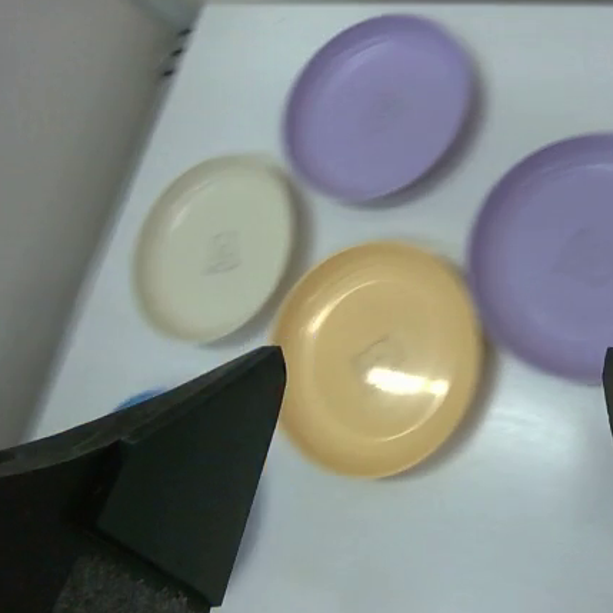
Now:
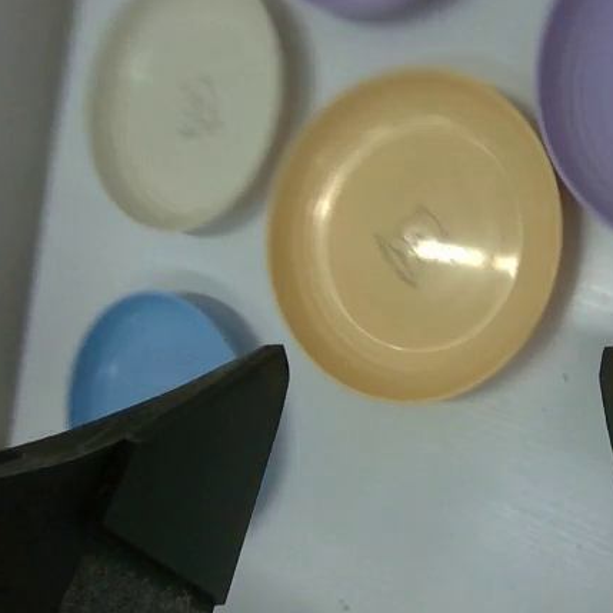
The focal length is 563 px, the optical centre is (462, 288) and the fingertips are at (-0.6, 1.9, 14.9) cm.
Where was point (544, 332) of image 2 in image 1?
[465, 432]
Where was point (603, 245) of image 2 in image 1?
[508, 373]
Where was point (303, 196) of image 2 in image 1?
[297, 323]
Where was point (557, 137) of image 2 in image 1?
[482, 293]
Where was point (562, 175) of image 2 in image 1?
[484, 318]
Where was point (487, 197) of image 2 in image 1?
[432, 332]
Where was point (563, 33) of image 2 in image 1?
[486, 227]
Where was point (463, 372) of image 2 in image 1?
[405, 457]
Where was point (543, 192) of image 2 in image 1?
[470, 330]
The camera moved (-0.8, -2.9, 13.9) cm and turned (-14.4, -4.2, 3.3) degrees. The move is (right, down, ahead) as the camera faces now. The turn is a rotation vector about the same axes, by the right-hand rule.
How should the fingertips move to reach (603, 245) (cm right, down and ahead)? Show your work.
In image 1: (508, 373)
Lens distortion: small
Corrected for the turn = (508, 373) rotated by (14.4, 4.2, -3.3) degrees = (550, 227)
Parallax in x = 550 - 603 = -53 px
Pixels from centre = 550 - 462 = 88 px
Depth = (focal length * move right - pixels from centre * move ahead) / parallax = (563 * (-0.8) - 88 * 13.9) / (-53) = (-450.4 - 1223.2) / (-53) = -1673.6 / (-53) = 31.6 cm
Right of the camera = (x - centre x) * depth / focal length = (603 - 462) * 31.6 / 563 = 7.9 cm
Down from the camera = (y - centre y) * depth / focal length = (245 - 288) * 31.6 / 563 = -2.4 cm
From the fingertips = (right, down, depth) - fingertips = (7.9, -2.4, 31.6) - (-0.6, 1.9, 14.9) = (8.5, -4.3, 16.7) cm
Is that point where the fingertips would close? no
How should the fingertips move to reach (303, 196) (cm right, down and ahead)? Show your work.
In image 1: (297, 323)
Lens distortion: small
Corrected for the turn = (297, 323) rotated by (14.4, 4.2, -3.3) degrees = (337, 189)
Parallax in x = 337 - 303 = 34 px
Pixels from centre = 337 - 462 = -125 px
Depth = (focal length * move right - pixels from centre * move ahead) / parallax = (563 * (-0.8) - (-125) * 13.9) / 34 = (-450.4 - (-1737.5)) / 34 = 1287.1 / 34 = 37.9 cm
Right of the camera = (x - centre x) * depth / focal length = (303 - 462) * 37.9 / 563 = -10.7 cm
Down from the camera = (y - centre y) * depth / focal length = (196 - 288) * 37.9 / 563 = -6.2 cm
From the fingertips = (right, down, depth) - fingertips = (-10.7, -6.2, 37.9) - (-0.6, 1.9, 14.9) = (-10.1, -8.1, 23.0) cm
Is that point where the fingertips would close? no
